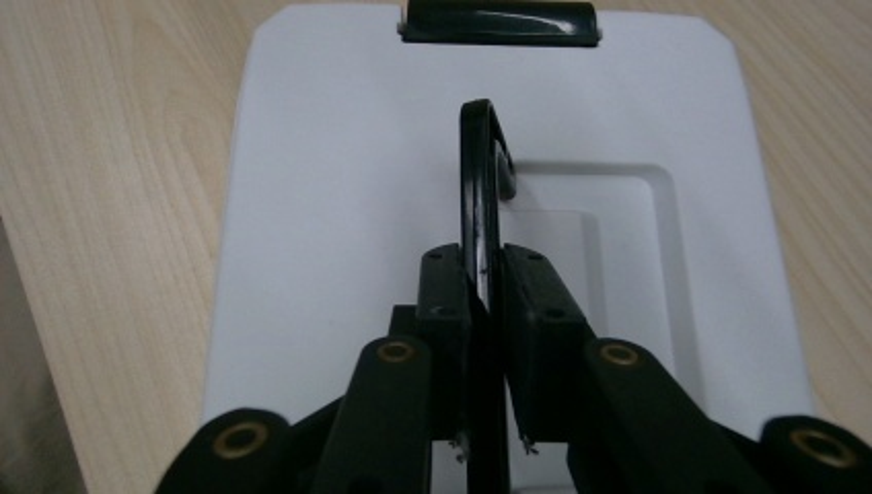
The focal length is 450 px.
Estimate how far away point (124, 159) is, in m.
0.168
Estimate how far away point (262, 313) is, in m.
0.130
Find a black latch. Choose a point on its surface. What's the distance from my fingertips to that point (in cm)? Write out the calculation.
Where the fingertips would meet: pixel (470, 273), depth ≈ 11.2 cm
Black latch: pixel (500, 21), depth ≈ 15.1 cm
Forward = object depth - fingertip depth = 15.1 - 11.2 = 3.9 cm
Right of the fingertips ≈ 1.3 cm
Down from the fingertips ≈ -8.3 cm
Straight-line distance = √(forward² + right² + down²) = √(3.9² + 1.3² + (-8.3)²) = 9.3 cm
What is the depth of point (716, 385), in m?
0.132
